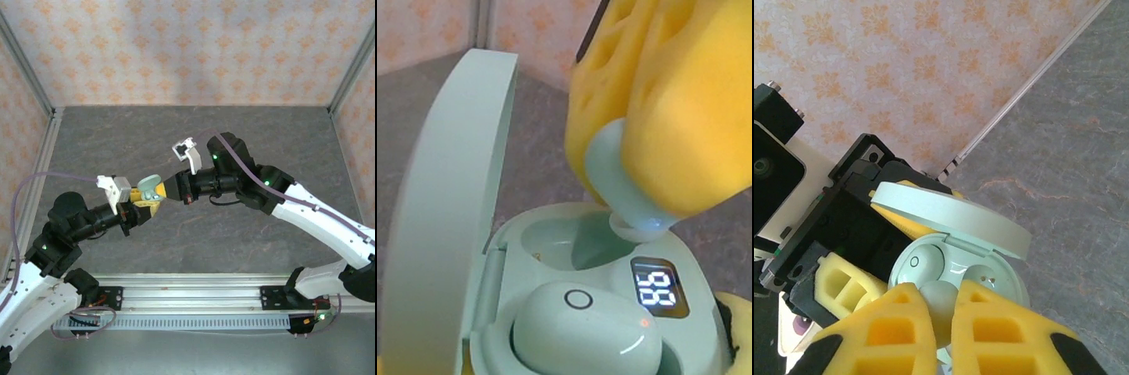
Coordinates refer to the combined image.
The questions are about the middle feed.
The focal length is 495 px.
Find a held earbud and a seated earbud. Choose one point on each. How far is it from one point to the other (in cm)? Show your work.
Held earbud: pixel (619, 178), depth ≈ 8.2 cm
Seated earbud: pixel (585, 336), depth ≈ 6.5 cm
Gap in the image plane ≈ 2.1 cm
Depth gap = 8.2 − 6.5 = 1.7 cm
Total distance = √(gap in the image plane² + depth gap²) = √(2.1² + 1.7²) = 2.7 cm
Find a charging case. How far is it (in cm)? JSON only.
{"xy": [509, 367], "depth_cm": 6.5}
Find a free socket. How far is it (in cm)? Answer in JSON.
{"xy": [560, 242], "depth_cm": 10.0}
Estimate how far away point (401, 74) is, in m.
0.822
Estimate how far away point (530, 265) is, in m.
0.085
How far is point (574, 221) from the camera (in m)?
0.101
